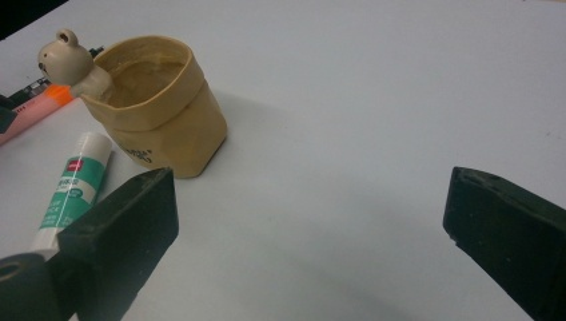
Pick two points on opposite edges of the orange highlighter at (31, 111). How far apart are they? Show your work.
Real size ≈ 2.2 cm
Endpoints: (26, 102), (38, 121)
Size in pixels = √((38 − 26)² + (121 − 102)²) = 22 px
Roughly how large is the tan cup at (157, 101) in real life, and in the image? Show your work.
Real size ≈ 10.1 cm
Endpoints: (110, 46), (208, 161)
Size in pixels = √((208 − 110)² + (161 − 46)²) = 151 px
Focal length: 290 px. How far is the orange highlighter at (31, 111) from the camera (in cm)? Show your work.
Depth = focal length × real size / size in pixels = 290 × 2.2 / 22 = 29.0 cm
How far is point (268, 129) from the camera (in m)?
0.234
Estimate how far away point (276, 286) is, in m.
0.163
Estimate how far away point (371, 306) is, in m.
0.149
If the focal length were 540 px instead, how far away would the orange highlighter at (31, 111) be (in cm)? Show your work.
Depth = focal length × real size / size in pixels = 540 × 2.2 / 22 = 54.0 cm
